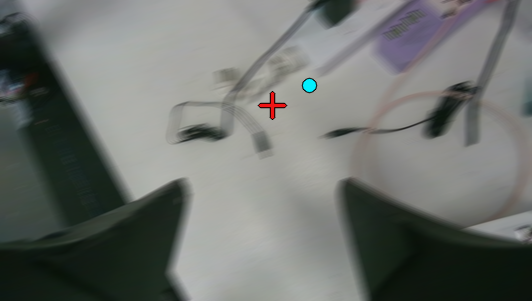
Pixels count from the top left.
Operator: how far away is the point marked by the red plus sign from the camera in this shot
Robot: roughly 0.358m
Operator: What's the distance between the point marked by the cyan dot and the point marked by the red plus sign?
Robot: roughly 0.053m
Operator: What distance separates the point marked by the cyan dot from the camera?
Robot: roughly 0.347m
